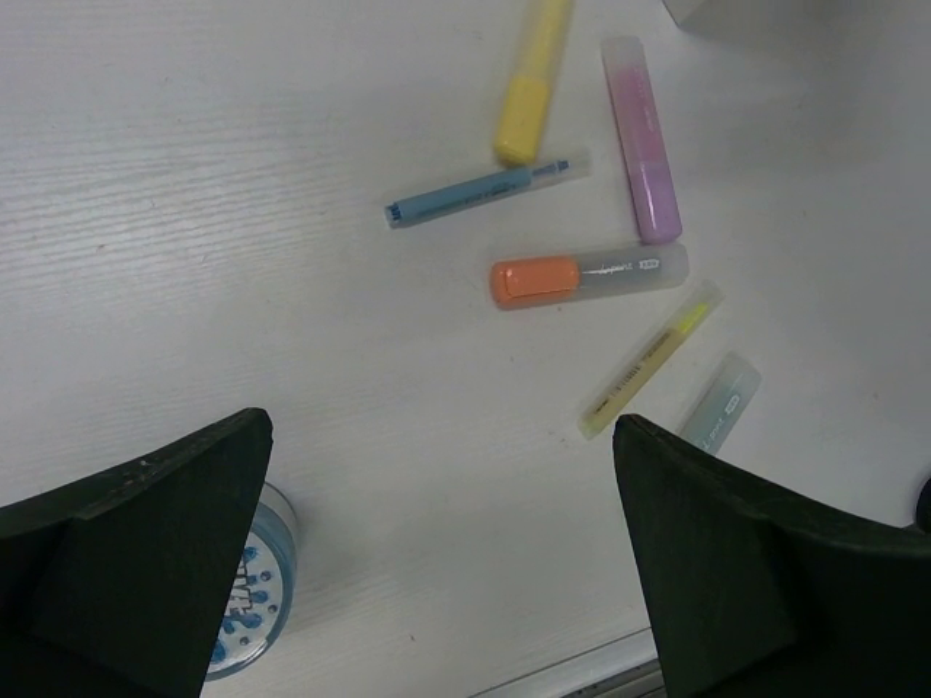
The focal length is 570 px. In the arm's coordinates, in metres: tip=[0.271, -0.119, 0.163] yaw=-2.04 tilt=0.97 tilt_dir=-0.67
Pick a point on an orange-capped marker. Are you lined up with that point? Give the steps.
Orange-capped marker: at (544, 279)
Where the gripper would land, going straight down: (370, 406)
Offset right in the picture ≈ 0.087 m
Offset up in the picture ≈ 0.067 m
Picture right, in the arm's axes = (cos(yaw), sin(yaw)) = (cos(-2.04), sin(-2.04)) = (-0.452, -0.892)
Picture up, in the arm's axes = (-sin(yaw), cos(yaw)) = (0.892, -0.452)
Move = offset right * picture right + offset up * picture up = 0.087 * (-0.452, -0.892) + 0.067 * (0.892, -0.452) = (0.020, -0.108) m
Goal = tip + move = (0.271, -0.119) + (0.020, -0.108) = (0.291, -0.227) m
Length of the move = sqrt(0.020^2 + (-0.108)^2) = 0.110 m
Lined up (within 0.02 m)? 0.110 >= 0.02, so no
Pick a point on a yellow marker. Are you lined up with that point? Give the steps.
Yellow marker: at (525, 112)
Where the gripper would land, going straight down: (370, 406)
Offset right in the picture ≈ 0.077 m
Offset up in the picture ≈ 0.154 m
Picture right, in the arm's axes = (cos(yaw), sin(yaw)) = (cos(-2.04), sin(-2.04)) = (-0.452, -0.892)
Picture up, in the arm's axes = (-sin(yaw), cos(yaw)) = (0.892, -0.452)
Move = offset right * picture right + offset up * picture up = 0.077 * (-0.452, -0.892) + 0.154 * (0.892, -0.452) = (0.103, -0.138) m
Goal = tip + move = (0.271, -0.119) + (0.103, -0.138) = (0.374, -0.257) m
Length of the move = sqrt(0.103^2 + (-0.138)^2) = 0.172 m
Lined up (within 0.02 m)? 0.172 >= 0.02, so no
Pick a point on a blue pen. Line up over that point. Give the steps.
Blue pen: at (457, 197)
Where the gripper would land, going straight down: (370, 406)
Offset right in the picture ≈ 0.041 m
Offset up in the picture ≈ 0.108 m
Picture right, in the arm's axes = (cos(yaw), sin(yaw)) = (cos(-2.04), sin(-2.04)) = (-0.452, -0.892)
Picture up, in the arm's axes = (-sin(yaw), cos(yaw)) = (0.892, -0.452)
Move = offset right * picture right + offset up * picture up = 0.041 * (-0.452, -0.892) + 0.108 * (0.892, -0.452) = (0.078, -0.085) m
Goal = tip + move = (0.271, -0.119) + (0.078, -0.085) = (0.349, -0.204) m
Length of the move = sqrt(0.078^2 + (-0.085)^2) = 0.115 m
Lined up to begin with (within 0.02 m)? 0.115 >= 0.02, so no
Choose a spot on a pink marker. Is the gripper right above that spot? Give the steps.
Pink marker: at (626, 58)
Where the gripper would land, going straight down: (370, 406)
Offset right in the picture ≈ 0.140 m
Offset up in the picture ≈ 0.198 m
Picture right, in the arm's axes = (cos(yaw), sin(yaw)) = (cos(-2.04), sin(-2.04)) = (-0.452, -0.892)
Picture up, in the arm's axes = (-sin(yaw), cos(yaw)) = (0.892, -0.452)
Move = offset right * picture right + offset up * picture up = 0.140 * (-0.452, -0.892) + 0.198 * (0.892, -0.452) = (0.113, -0.214) m
Goal = tip + move = (0.271, -0.119) + (0.113, -0.214) = (0.384, -0.333) m
Length of the move = sqrt(0.113^2 + (-0.214)^2) = 0.242 m
Lined up (within 0.02 m)? 0.242 >= 0.02, so no
